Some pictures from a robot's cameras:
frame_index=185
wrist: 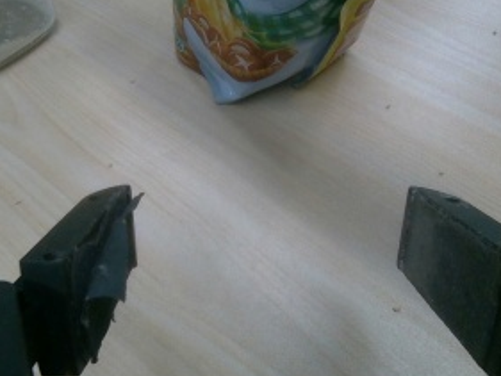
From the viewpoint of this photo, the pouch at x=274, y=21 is 13.7 centimeters away.
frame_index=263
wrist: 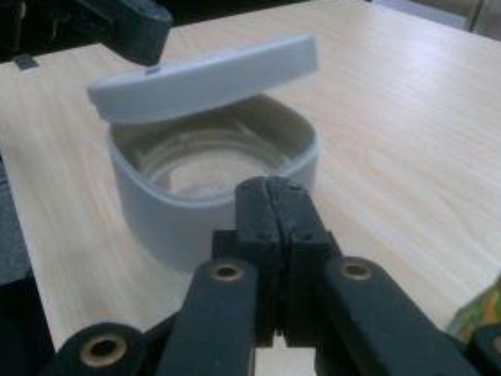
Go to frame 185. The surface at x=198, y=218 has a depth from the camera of 14.8 centimeters.
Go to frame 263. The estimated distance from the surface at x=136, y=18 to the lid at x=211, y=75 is 4.4 centimeters.
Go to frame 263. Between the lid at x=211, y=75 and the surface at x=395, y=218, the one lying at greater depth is the surface at x=395, y=218.
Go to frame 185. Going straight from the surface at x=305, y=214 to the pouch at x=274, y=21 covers 7.1 centimeters.
